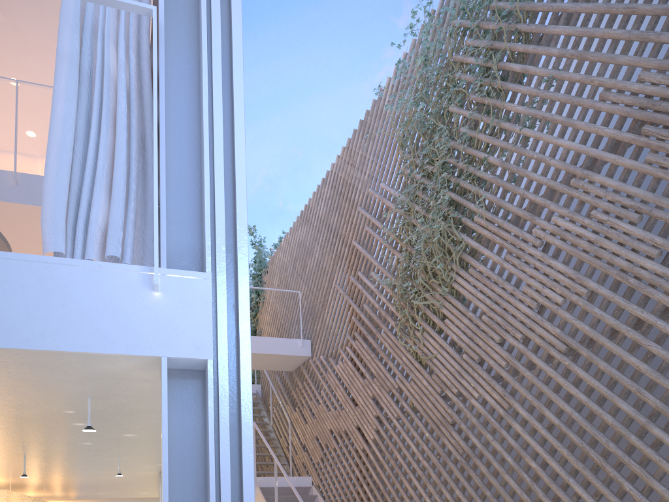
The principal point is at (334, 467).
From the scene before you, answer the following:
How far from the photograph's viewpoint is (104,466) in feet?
7.90

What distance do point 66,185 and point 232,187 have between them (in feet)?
1.02

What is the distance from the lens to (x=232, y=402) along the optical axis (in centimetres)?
100

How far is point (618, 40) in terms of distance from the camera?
222 cm

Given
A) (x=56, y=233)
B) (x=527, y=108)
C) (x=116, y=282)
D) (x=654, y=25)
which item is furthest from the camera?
(x=527, y=108)

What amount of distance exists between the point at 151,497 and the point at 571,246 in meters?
3.59

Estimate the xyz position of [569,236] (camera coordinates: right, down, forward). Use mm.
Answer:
(1027, -1007, 2351)

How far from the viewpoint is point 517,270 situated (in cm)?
264

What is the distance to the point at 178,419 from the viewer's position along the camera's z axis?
1.01 metres

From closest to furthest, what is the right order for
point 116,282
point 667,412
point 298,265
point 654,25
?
point 116,282 → point 667,412 → point 654,25 → point 298,265

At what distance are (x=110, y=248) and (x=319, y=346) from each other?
4168 millimetres

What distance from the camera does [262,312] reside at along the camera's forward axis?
22.2ft

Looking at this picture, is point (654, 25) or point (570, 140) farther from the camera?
point (570, 140)

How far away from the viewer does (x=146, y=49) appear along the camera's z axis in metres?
1.14

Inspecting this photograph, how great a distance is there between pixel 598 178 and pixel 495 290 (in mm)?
677

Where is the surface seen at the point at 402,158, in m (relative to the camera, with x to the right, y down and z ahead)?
(0.45, -2.05, 3.57)

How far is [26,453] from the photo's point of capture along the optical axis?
1.95m

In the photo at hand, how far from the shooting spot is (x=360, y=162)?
4.37 m

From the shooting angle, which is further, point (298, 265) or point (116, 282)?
point (298, 265)

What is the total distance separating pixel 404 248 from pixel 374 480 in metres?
1.64

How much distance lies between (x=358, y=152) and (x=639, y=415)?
137 inches

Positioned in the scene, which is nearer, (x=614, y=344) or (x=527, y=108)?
(x=614, y=344)

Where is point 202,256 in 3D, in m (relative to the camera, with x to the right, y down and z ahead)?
(-0.26, -0.42, 1.06)
